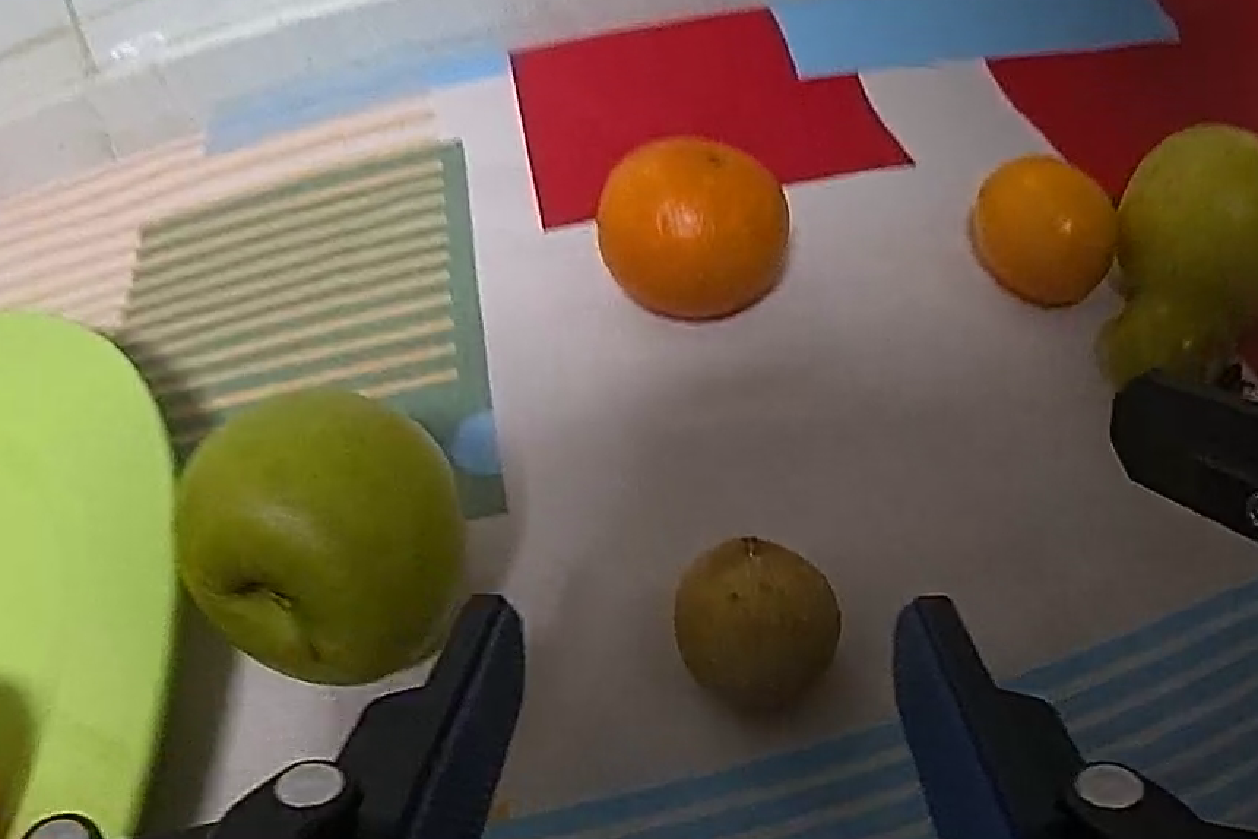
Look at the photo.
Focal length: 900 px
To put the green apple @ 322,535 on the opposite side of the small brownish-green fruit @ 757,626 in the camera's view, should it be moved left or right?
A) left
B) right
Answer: B
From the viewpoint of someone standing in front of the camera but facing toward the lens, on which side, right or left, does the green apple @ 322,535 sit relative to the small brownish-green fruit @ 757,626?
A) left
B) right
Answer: B
